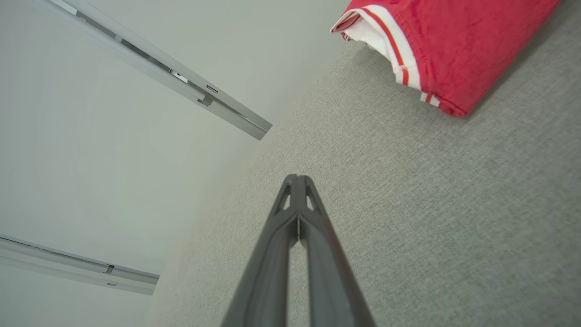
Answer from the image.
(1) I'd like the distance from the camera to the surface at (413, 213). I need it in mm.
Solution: Roughly 146 mm.
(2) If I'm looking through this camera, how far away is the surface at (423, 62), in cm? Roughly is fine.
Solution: Roughly 14 cm.
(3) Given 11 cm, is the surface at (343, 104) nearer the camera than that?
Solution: No.
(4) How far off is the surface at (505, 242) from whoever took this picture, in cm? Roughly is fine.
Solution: Roughly 11 cm.
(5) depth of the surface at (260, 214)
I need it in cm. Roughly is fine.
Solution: Roughly 29 cm.
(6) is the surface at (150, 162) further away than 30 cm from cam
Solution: Yes.
